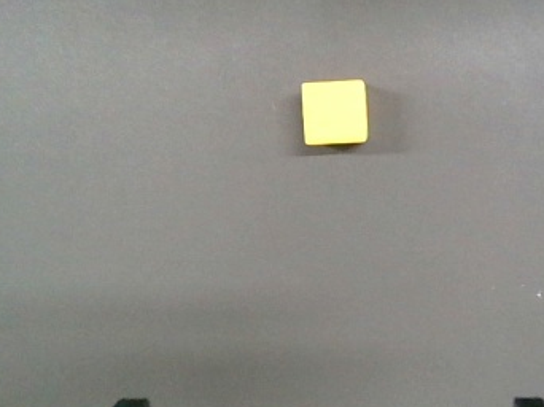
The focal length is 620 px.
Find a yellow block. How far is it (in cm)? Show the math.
Position in the image: (333, 104)
Edges: (303, 114), (367, 111)
Size in pixels = √((367 − 303)² + (114 − 111)²) = 64 px
Physical size ≈ 5.2 cm
Depth = focal length × physical size ÷ size in pixels = 620 × 5.2 ÷ 64 = 50.4 cm
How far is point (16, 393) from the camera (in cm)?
58.9
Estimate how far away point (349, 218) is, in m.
0.557
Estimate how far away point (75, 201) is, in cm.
56.5
